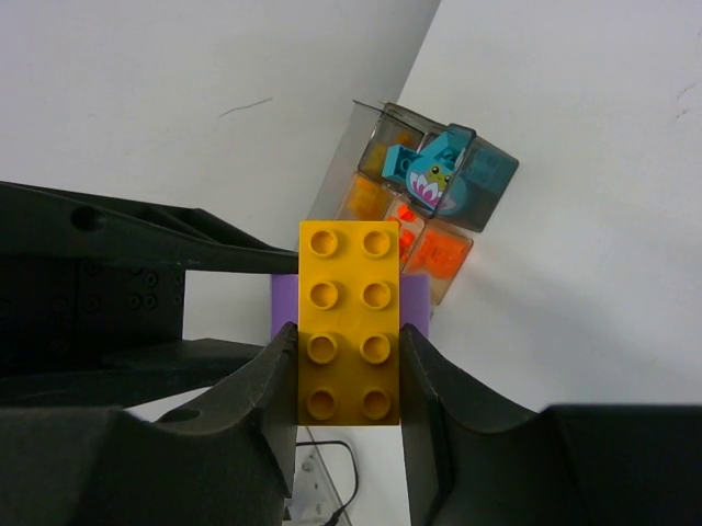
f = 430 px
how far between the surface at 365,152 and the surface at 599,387 32.2 centimetres
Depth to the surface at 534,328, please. 33.0 centimetres
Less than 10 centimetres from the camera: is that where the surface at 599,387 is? no
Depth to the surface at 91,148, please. 53.1 centimetres
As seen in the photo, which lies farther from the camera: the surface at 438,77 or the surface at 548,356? the surface at 438,77
